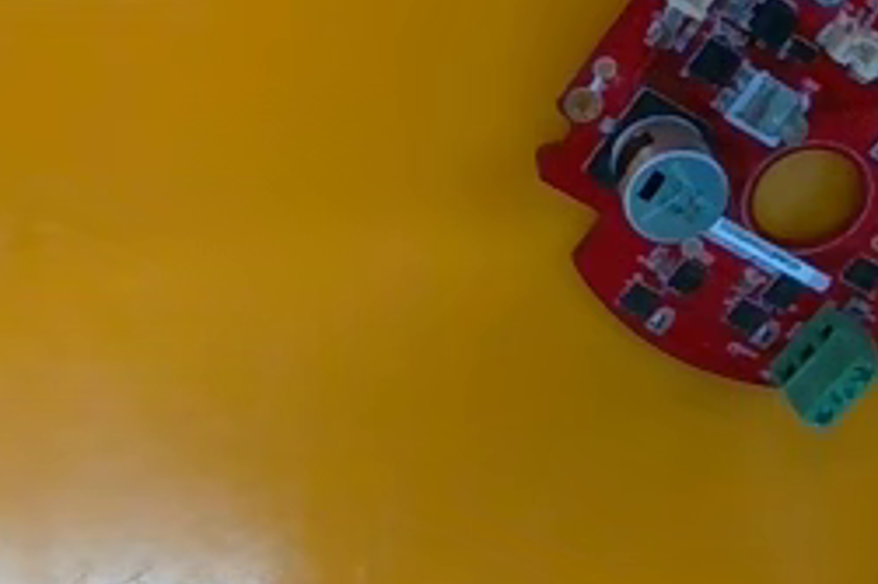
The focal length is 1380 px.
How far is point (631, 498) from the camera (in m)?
0.26
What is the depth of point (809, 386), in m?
0.24
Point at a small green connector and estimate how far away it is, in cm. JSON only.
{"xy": [827, 368], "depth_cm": 24.0}
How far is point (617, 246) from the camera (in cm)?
23.4
